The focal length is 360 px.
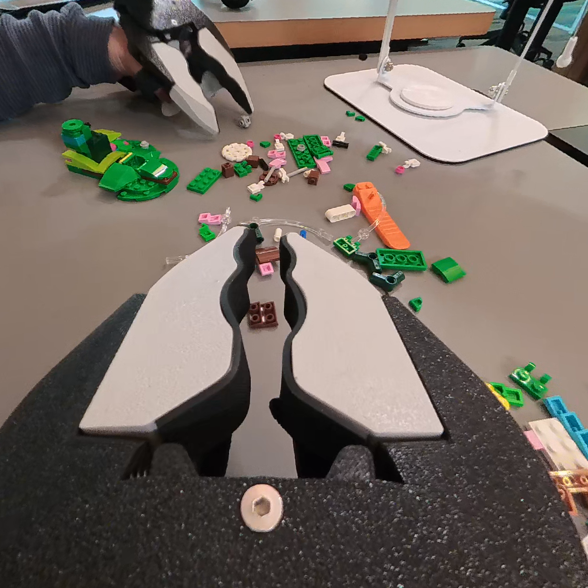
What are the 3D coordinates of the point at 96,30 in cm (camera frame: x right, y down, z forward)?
(-18.8, -25.1, 29.9)

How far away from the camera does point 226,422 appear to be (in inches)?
2.89

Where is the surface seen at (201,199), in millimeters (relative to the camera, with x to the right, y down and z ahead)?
(-77, -79, 279)

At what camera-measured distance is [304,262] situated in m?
0.11

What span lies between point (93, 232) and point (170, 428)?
231 mm

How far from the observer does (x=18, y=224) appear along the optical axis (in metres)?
0.24

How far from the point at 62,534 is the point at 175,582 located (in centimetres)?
1.6

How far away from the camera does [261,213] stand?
0.897 feet

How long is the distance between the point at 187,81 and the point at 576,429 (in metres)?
0.37

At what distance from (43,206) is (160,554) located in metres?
0.29

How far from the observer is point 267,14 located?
18.33 inches

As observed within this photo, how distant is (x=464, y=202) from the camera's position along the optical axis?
0.30 m

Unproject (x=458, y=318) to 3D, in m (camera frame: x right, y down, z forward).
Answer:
(0.099, 0.012, 0.230)

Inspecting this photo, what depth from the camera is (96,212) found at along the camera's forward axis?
25.8 centimetres

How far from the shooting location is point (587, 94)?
47.4 centimetres

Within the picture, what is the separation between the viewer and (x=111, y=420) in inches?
2.51

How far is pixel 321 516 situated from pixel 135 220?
0.26 meters

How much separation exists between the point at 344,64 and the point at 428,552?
57.4 centimetres
